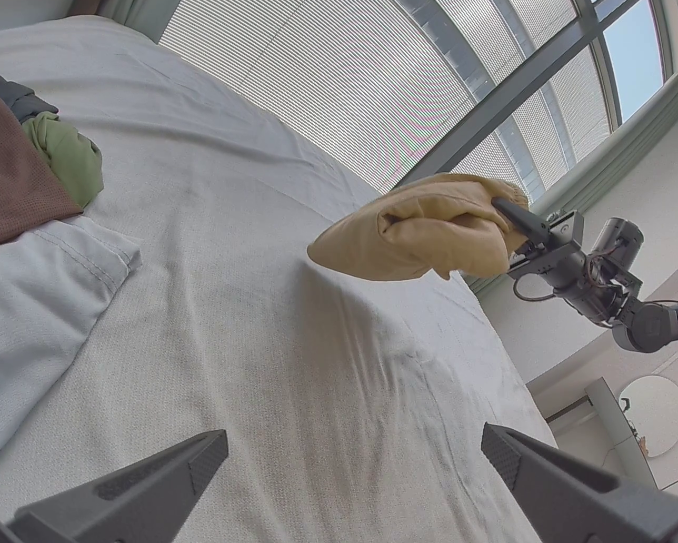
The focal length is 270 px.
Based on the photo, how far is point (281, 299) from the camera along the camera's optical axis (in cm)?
32.8

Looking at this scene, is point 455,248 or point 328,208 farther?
point 328,208

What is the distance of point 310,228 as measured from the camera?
502 mm

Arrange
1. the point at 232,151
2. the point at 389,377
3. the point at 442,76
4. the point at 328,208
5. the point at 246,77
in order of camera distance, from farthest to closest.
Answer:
the point at 442,76 → the point at 246,77 → the point at 328,208 → the point at 232,151 → the point at 389,377

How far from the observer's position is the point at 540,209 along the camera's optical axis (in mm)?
1526

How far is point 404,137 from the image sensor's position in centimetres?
130.3

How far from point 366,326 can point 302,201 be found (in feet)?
0.971

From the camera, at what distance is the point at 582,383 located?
1.594 m

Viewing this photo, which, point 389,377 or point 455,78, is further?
point 455,78

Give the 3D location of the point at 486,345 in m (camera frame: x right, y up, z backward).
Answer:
(0.506, -0.249, -0.841)

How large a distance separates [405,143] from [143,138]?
4.129 ft

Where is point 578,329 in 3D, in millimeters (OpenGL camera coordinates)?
(1624, -360, -1435)

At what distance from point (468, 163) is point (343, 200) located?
99.1cm

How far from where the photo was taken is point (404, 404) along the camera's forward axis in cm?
34.4

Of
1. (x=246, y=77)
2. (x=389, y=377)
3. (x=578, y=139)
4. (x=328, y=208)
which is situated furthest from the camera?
(x=578, y=139)

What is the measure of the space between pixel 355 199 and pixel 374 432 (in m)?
0.736

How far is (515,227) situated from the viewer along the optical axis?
0.899 feet

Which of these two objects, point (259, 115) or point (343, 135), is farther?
point (343, 135)

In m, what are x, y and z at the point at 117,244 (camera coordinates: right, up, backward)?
(-0.185, 0.026, -0.193)

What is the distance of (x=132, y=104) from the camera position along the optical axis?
0.365 metres

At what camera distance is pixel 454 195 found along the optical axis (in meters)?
0.241

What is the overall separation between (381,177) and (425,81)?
0.536m

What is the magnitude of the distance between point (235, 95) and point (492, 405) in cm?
119.2
